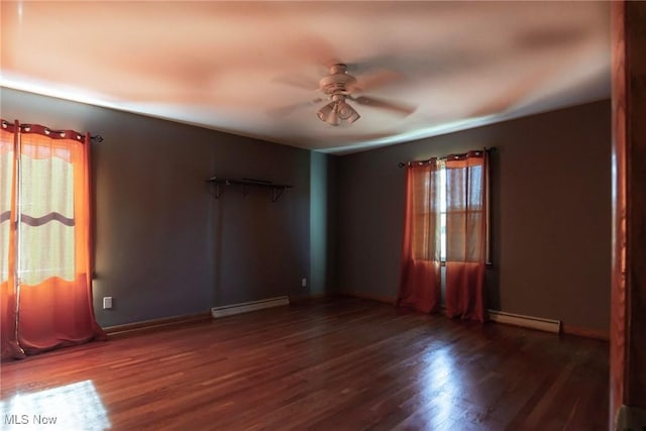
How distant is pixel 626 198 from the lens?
19.7 inches

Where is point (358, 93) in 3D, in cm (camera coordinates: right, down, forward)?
(34, -115, 321)

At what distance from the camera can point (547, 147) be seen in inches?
152

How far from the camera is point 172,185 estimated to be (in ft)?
13.6

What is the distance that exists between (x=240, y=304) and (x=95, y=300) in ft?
5.57

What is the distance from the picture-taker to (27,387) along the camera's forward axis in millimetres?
2449

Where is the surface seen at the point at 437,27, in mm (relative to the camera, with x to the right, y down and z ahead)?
(729, -1195, 2178)

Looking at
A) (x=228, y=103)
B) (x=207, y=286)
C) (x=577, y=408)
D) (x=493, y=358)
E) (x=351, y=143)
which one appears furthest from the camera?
(x=351, y=143)

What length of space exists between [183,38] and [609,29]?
2.75 metres

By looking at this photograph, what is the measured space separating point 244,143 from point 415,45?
9.98ft

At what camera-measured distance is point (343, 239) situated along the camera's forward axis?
6.02 m

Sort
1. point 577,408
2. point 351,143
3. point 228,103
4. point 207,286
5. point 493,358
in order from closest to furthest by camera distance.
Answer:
point 577,408, point 493,358, point 228,103, point 207,286, point 351,143

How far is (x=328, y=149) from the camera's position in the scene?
5.71m

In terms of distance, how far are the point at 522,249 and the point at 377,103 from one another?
2425 mm

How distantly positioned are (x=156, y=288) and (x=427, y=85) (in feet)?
11.9

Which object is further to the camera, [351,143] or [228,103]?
[351,143]

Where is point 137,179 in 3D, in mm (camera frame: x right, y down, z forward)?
(-2102, -412, 3883)

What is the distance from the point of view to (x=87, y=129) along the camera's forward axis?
141 inches

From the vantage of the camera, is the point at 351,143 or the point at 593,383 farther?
the point at 351,143

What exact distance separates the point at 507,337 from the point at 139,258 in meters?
4.09

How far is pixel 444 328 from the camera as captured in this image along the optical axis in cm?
393

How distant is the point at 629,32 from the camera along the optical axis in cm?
49

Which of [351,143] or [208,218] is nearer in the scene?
[208,218]
